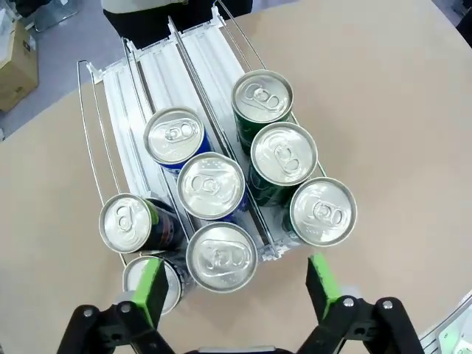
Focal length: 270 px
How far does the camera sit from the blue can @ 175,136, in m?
0.208m
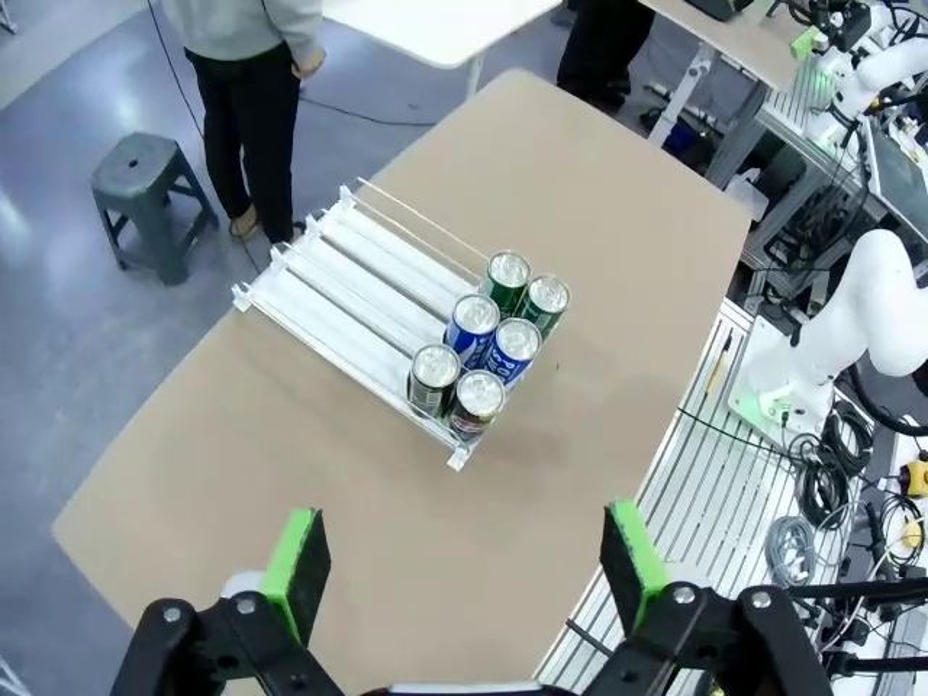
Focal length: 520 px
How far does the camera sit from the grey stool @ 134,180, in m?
1.278m
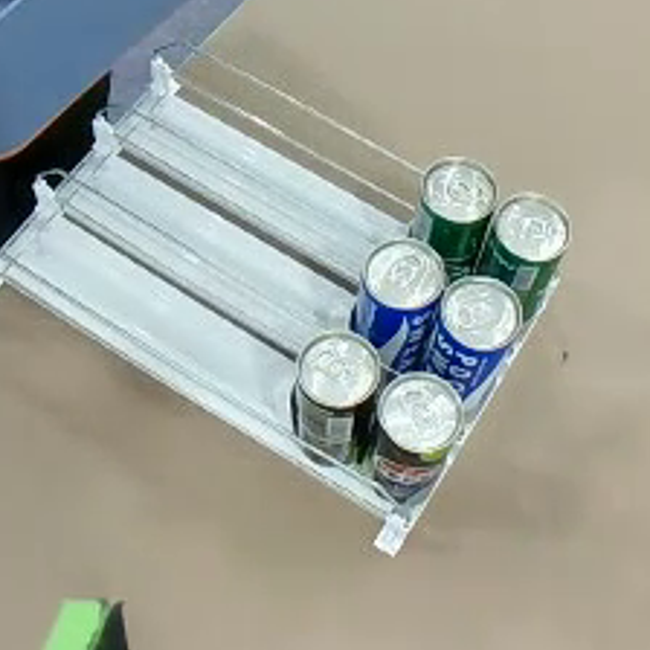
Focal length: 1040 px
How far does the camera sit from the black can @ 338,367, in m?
0.633m
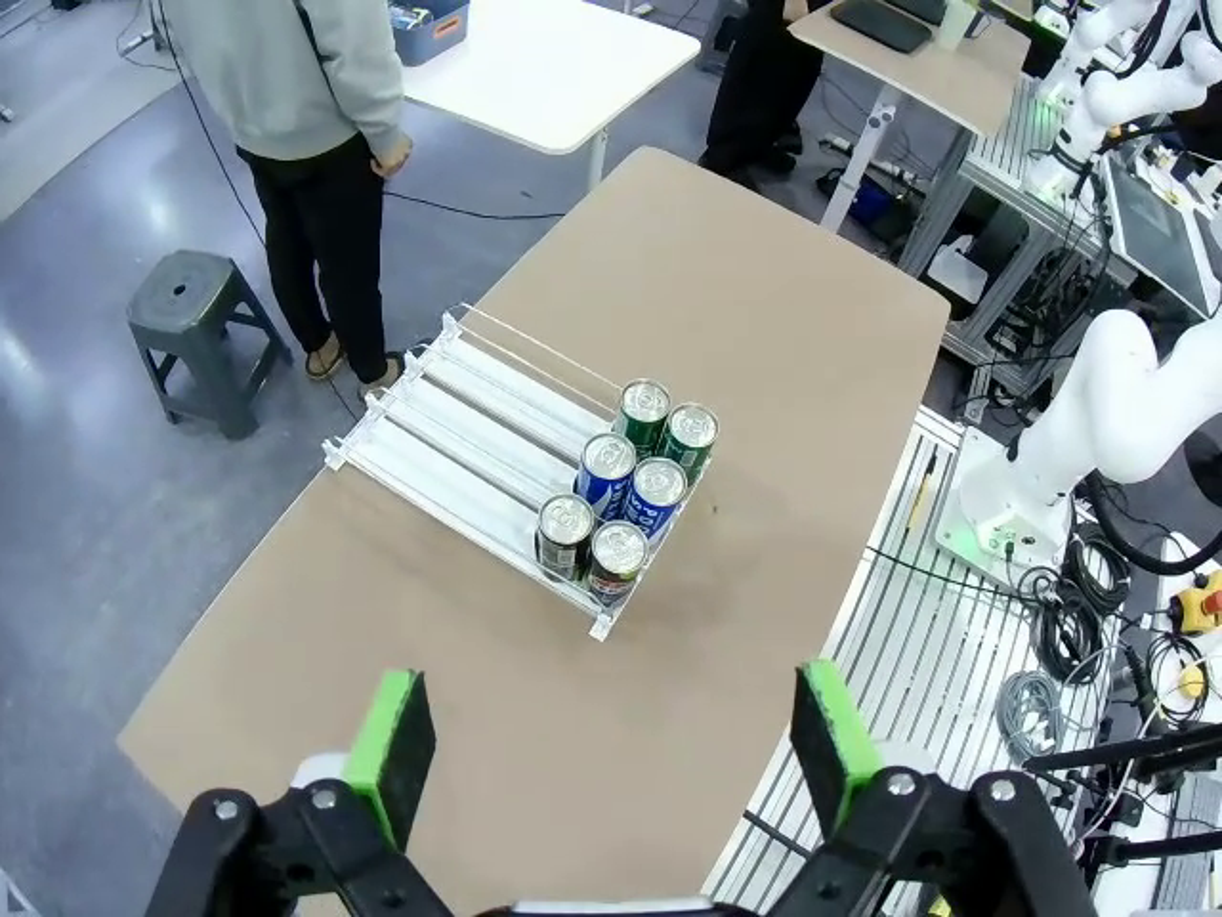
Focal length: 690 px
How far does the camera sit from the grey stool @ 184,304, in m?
1.402m
